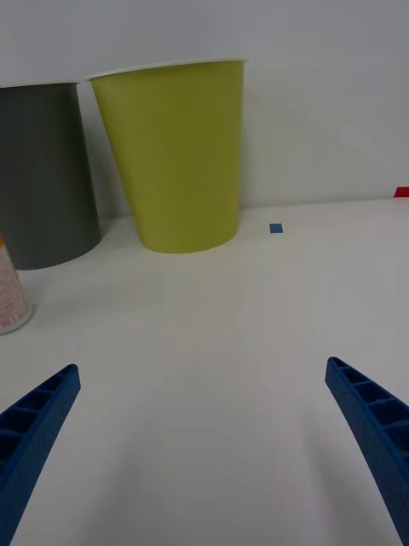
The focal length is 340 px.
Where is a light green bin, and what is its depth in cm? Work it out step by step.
Location: (176, 150)
Edges: (166, 66), (187, 252)
Apparent size = sqrt((187 - 166)**2 + (252 - 66)**2) = 187 px
Physical size ~ 22.6 cm
Distance = focal length * physical size / apparent size = 340 * 22.6 / 187 = 41.1 cm
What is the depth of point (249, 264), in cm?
42.9
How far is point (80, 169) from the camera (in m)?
0.468
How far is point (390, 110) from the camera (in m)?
0.523
